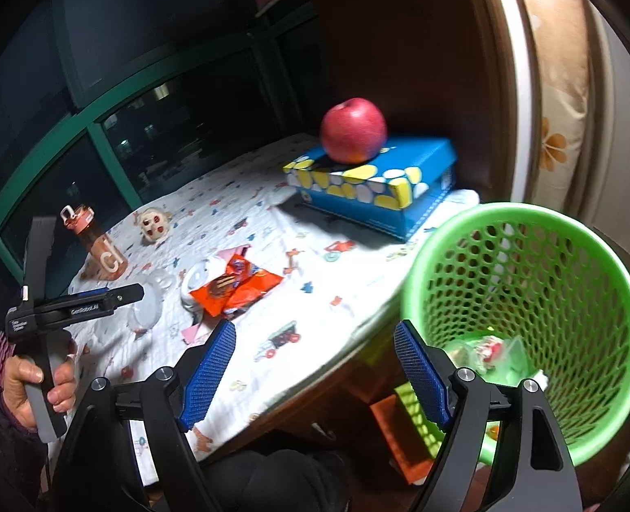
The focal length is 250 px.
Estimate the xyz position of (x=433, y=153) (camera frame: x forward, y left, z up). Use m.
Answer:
(0.268, -0.147, 0.127)

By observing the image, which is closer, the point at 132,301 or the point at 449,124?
the point at 132,301

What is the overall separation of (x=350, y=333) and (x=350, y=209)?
0.180m

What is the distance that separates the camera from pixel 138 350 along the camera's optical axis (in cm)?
30.1

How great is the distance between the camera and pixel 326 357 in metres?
0.220

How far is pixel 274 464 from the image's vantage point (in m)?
0.253

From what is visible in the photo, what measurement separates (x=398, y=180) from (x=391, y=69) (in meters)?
0.216

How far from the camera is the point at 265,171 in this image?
66.5cm

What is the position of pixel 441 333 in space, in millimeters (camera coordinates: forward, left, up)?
(300, -172, -106)

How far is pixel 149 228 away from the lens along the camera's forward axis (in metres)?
0.532

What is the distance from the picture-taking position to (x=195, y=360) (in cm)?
8.0

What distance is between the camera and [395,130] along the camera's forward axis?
369 millimetres

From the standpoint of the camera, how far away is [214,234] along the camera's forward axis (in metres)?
0.485

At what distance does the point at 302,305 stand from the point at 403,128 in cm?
32.0

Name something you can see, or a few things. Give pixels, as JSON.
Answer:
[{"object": "green mesh basket", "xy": [521, 279]}]

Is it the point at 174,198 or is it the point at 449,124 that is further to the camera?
the point at 174,198

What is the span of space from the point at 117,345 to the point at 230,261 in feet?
0.910

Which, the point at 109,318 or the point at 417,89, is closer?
the point at 417,89
